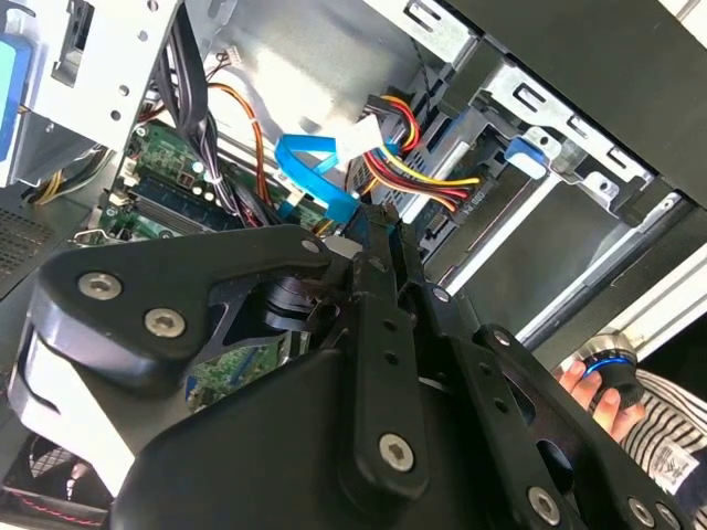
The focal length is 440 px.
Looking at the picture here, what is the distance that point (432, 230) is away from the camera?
0.199 meters

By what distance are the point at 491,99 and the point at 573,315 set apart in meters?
0.104

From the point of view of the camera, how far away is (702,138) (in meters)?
0.156

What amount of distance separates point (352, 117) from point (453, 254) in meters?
0.158

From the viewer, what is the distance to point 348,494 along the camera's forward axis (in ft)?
0.199

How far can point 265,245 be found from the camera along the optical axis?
0.102m

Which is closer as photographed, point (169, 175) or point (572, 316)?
point (572, 316)

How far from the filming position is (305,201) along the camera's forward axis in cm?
33.0

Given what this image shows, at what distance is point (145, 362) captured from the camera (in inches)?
2.52

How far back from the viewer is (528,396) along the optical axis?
10.5cm

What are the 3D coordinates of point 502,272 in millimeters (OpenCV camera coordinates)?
(97, 6, 283)

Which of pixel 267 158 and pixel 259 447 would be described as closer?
pixel 259 447

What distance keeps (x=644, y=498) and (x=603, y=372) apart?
15.78 inches

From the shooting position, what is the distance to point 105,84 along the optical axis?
150 mm

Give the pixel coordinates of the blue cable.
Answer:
(315, 177)

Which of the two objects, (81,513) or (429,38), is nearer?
(429,38)

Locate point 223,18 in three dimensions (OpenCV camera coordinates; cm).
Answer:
(-6.7, -12.9, 22.9)
